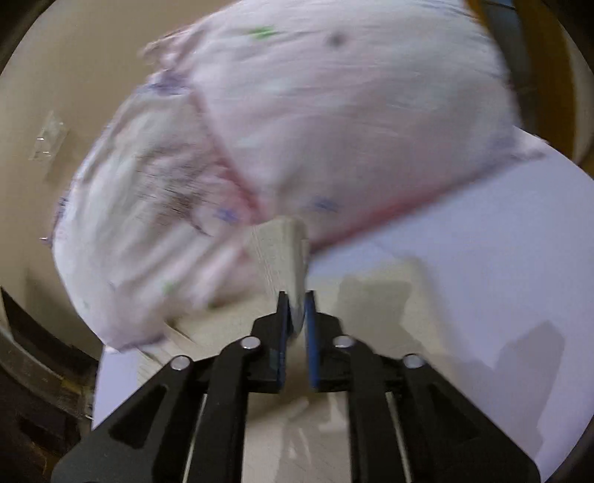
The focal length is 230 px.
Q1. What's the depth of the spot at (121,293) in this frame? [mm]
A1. Approximately 284 mm.

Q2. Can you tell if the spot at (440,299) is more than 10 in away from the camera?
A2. no

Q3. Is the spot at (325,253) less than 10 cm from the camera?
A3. no

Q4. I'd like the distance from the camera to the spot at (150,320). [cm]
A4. Around 30.9 cm.

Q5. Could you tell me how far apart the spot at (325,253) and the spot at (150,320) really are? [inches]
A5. Roughly 12.1 in in a straight line.

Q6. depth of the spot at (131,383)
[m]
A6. Its depth is about 0.308 m.

